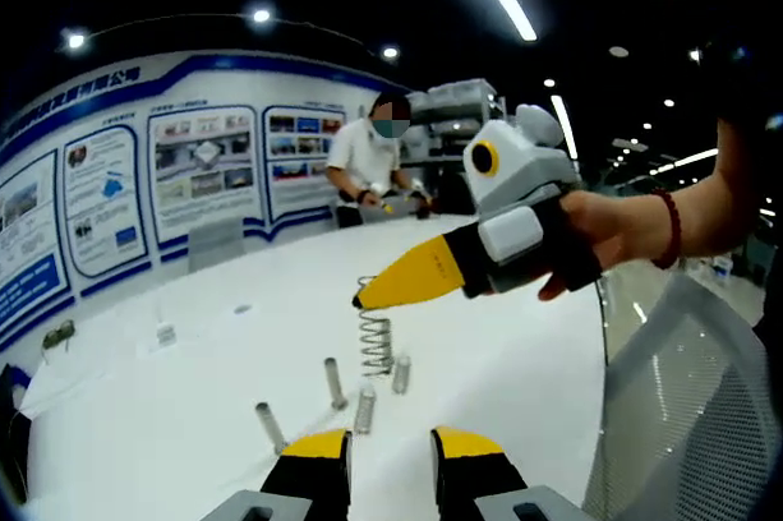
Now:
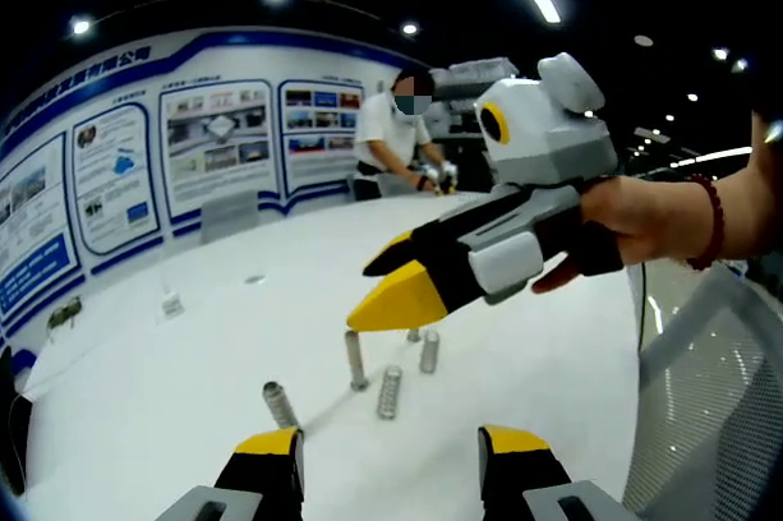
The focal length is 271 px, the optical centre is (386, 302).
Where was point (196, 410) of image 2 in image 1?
[195, 429]
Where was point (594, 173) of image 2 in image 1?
moved
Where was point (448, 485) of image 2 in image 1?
[417, 488]
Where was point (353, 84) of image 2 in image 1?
[335, 110]
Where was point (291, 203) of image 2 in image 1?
[276, 230]
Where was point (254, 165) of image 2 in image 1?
[239, 191]
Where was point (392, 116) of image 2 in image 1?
[370, 141]
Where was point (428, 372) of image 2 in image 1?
[400, 392]
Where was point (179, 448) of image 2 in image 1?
[181, 463]
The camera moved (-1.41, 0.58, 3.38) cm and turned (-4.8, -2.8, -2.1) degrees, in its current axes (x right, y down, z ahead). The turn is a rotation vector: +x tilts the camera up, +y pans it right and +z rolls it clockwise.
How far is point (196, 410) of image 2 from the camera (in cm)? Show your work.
Same point in image 1: (195, 429)
Lens distortion: too large to triangulate
Estimated depth: about 20.2 cm
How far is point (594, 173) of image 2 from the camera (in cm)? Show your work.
Same point in image 1: it moved, so can't triangulate
Estimated depth: about 9.7 cm
